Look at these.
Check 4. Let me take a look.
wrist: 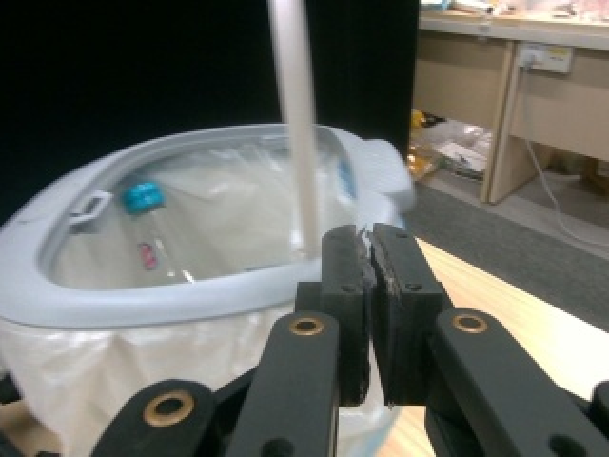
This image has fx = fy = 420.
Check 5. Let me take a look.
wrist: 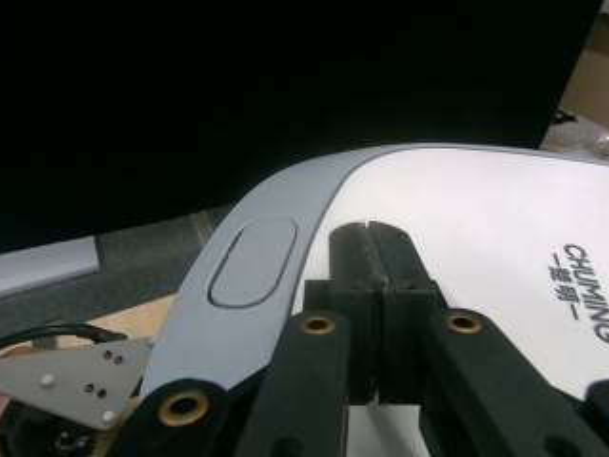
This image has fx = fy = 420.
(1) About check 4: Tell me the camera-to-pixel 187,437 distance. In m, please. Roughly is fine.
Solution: 0.05
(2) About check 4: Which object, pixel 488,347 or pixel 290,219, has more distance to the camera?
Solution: pixel 290,219
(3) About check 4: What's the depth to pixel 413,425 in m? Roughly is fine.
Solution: 0.36
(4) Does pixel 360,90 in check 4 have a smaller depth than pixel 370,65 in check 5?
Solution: No
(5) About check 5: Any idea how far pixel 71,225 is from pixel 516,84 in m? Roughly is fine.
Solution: 1.40
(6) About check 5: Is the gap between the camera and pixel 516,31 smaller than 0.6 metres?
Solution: No
